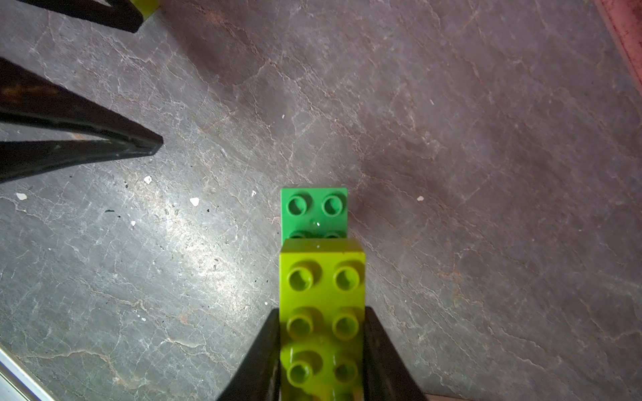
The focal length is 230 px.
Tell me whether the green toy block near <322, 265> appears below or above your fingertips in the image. Above.
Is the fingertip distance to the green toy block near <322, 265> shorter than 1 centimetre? No.
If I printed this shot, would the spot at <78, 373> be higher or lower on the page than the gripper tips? Lower.
